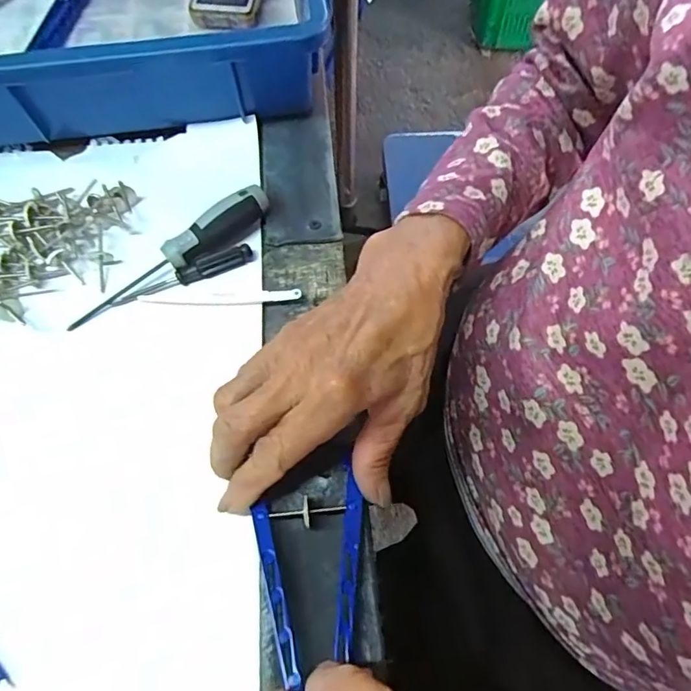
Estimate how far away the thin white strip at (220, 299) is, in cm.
31.4
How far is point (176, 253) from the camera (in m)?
0.31
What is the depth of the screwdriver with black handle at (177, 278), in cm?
31.9
